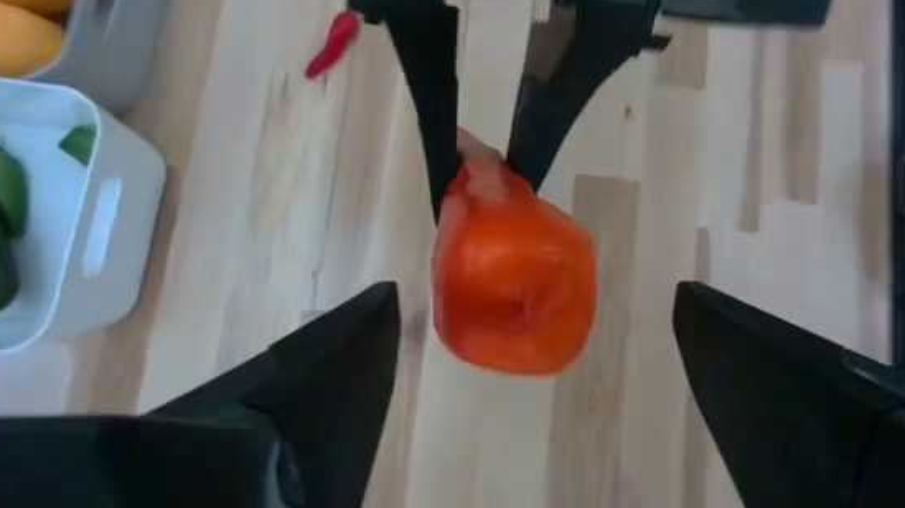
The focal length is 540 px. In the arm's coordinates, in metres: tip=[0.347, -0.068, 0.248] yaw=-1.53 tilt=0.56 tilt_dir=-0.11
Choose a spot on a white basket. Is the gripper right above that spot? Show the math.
White basket: pixel (81, 249)
Going straight down, the gripper lands at: (537, 309)
Offset right in the picture ~ -0.209 m
Offset up in the picture ~ 0.037 m
Picture right, in the arm's axes = (cos(yaw), sin(yaw)) = (cos(-1.53), sin(-1.53)) = (0.041, -0.999)
Picture up, in the arm's axes = (-sin(yaw), cos(yaw)) = (0.999, 0.041)
Move = offset right * picture right + offset up * picture up = -0.209 * (0.041, -0.999) + 0.037 * (0.999, 0.041) = (0.028, 0.210) m
Goal = tip + move = (0.347, -0.068) + (0.028, 0.210) = (0.375, 0.142) m
Distance to move = sqrt(0.028**2 + 0.210**2) = 0.212 m
Lined up (within 0.02 m)? 0.212 >= 0.02, so no
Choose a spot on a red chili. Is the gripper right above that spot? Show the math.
Red chili: pixel (342, 37)
Going straight down, the gripper lands at: (537, 309)
Offset right in the picture ~ -0.092 m
Offset up in the picture ~ 0.194 m
Picture right, in the arm's axes = (cos(yaw), sin(yaw)) = (cos(-1.53), sin(-1.53)) = (0.041, -0.999)
Picture up, in the arm's axes = (-sin(yaw), cos(yaw)) = (0.999, 0.041)
Move = offset right * picture right + offset up * picture up = -0.092 * (0.041, -0.999) + 0.194 * (0.999, 0.041) = (0.190, 0.100) m
Goal = tip + move = (0.347, -0.068) + (0.190, 0.100) = (0.537, 0.032) m
Distance to move = sqrt(0.190**2 + 0.100**2) = 0.215 m
Lined up (within 0.02 m)? 0.215 >= 0.02, so no
